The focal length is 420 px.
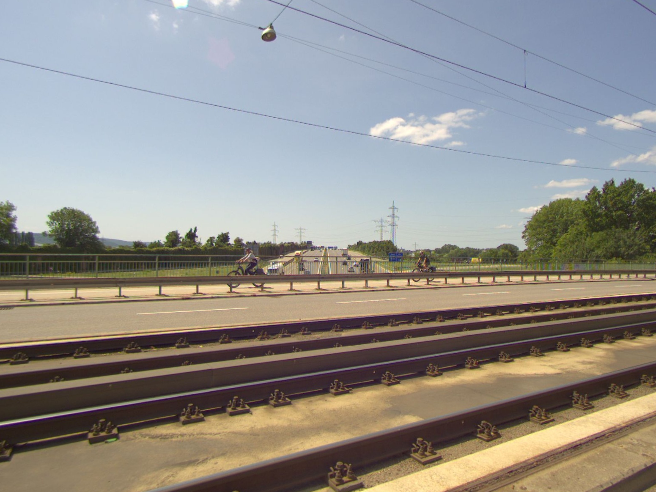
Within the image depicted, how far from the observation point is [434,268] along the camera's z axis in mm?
21771

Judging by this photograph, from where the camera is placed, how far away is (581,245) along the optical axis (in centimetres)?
4799

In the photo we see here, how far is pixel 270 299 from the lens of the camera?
13.6 metres

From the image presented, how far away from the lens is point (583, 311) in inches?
394

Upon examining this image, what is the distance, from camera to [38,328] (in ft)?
26.1

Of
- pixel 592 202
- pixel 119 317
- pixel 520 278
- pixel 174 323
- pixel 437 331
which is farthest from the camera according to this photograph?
pixel 592 202

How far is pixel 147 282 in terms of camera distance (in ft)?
47.4

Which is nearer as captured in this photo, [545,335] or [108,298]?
[545,335]

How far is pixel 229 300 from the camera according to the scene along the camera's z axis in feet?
43.6

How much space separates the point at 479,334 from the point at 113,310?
887 centimetres

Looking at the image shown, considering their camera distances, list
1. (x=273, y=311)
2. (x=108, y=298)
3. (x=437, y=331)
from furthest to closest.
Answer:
(x=108, y=298) > (x=273, y=311) > (x=437, y=331)

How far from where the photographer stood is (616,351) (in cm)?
644

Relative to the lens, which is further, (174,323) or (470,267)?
(470,267)

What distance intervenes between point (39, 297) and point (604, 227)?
54.1 meters

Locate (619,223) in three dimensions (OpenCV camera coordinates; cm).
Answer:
(3470, -260, 5075)

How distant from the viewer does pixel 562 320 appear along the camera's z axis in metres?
8.11

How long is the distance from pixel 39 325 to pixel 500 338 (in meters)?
8.84

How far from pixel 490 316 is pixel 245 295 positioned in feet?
28.3

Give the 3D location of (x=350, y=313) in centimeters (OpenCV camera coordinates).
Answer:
(50, 146, 947)

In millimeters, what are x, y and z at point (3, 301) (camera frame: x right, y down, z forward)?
(-9564, 1575, 11984)

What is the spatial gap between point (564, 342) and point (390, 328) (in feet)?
9.62

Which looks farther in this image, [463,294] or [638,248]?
[638,248]

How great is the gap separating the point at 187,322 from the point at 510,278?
20.7 meters
